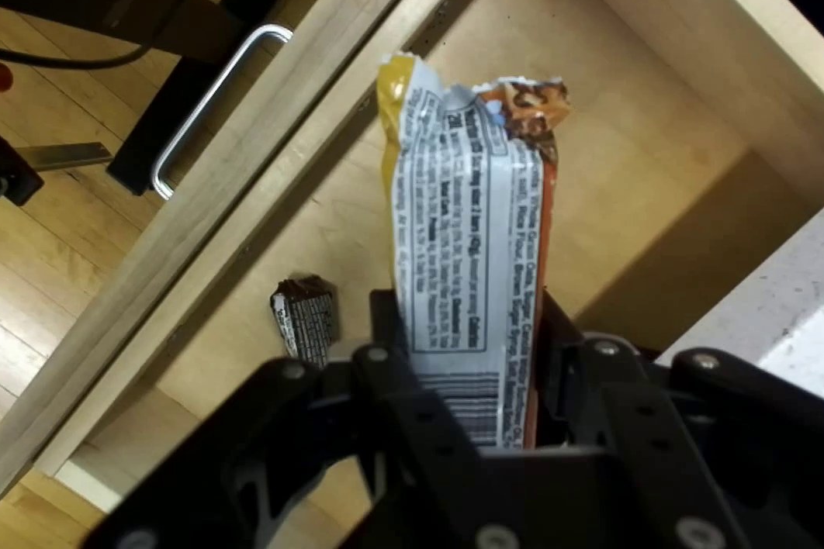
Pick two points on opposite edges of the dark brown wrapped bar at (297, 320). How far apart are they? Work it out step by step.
Physical size ≈ 3.9 cm
Edges: (275, 320), (337, 320)
Size in pixels = 337 − 275 = 62 px
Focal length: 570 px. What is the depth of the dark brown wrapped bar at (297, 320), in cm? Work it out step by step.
Distance from the camera = focal length × physical size ÷ size in pixels = 570 × 3.9 ÷ 62 = 35.9 cm
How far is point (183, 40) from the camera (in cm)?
67.8
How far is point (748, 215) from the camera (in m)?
0.318
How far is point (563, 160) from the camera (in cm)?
31.8
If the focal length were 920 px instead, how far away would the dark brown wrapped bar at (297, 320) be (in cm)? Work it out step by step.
Distance from the camera = focal length × physical size ÷ size in pixels = 920 × 3.9 ÷ 62 = 57.9 cm
